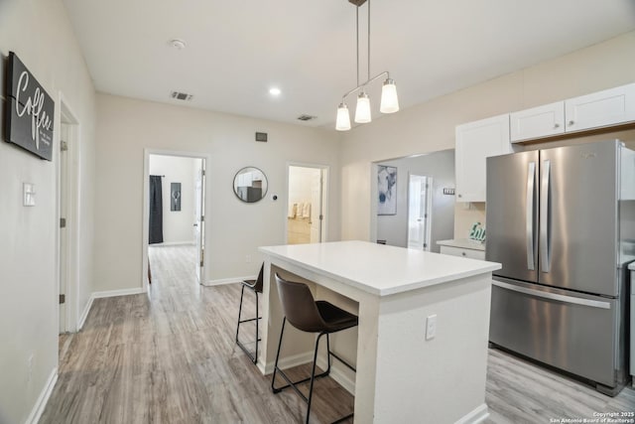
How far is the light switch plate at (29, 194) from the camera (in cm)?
162.0
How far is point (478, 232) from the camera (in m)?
3.470
